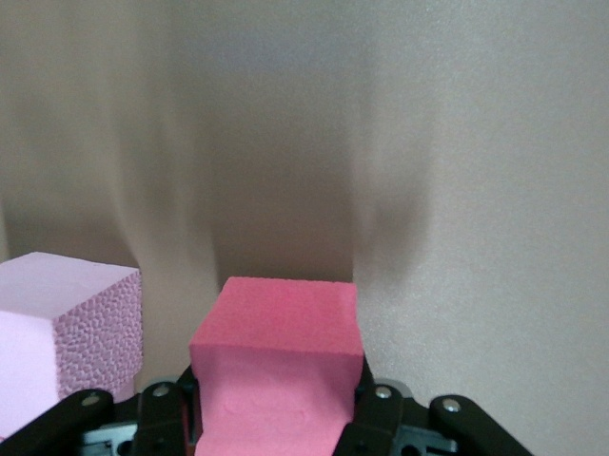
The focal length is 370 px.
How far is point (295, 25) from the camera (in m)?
0.156
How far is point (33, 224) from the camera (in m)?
0.196
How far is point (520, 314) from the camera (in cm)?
17.0
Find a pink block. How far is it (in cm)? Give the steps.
Position in the image: (278, 351)
Endpoints: (193, 366), (362, 366)
Span in the image = 362 - 193 = 169 px
True span ~ 5.7 cm
Distance = focal length * true span / span in the image = 370 * 5.7 / 169 = 12.5 cm
